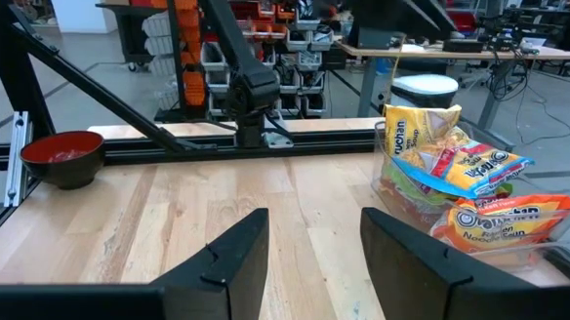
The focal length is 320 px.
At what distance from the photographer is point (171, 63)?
8.134 ft

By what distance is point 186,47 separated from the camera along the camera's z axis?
2.374 metres

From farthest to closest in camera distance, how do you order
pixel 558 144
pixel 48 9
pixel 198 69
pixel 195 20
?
pixel 48 9
pixel 558 144
pixel 198 69
pixel 195 20

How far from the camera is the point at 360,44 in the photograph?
82.51 inches

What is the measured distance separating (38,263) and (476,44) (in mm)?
2656

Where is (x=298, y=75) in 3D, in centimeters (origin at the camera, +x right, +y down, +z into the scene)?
(9.1, -58.9, 220.9)

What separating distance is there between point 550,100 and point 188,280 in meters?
4.987

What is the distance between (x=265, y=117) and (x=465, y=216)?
1.285 ft

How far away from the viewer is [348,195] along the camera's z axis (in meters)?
0.520

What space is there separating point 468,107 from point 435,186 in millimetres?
3438

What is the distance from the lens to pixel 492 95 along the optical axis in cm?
269.4

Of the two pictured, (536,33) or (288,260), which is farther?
(536,33)

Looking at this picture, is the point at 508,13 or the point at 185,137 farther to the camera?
the point at 508,13

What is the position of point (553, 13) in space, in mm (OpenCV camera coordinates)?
(3982, -2176, 4676)

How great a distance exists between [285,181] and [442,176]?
0.249 m

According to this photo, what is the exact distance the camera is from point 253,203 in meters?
0.491

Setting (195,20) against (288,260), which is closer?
(288,260)

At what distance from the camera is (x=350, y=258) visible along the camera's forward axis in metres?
0.400

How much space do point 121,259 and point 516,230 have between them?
46.3cm

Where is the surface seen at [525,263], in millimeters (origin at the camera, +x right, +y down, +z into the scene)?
(302, 130, 390)

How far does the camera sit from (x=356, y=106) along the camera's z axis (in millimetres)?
3165

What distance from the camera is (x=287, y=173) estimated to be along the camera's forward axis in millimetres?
573

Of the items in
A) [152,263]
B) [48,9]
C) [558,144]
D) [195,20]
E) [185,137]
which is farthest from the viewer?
[48,9]
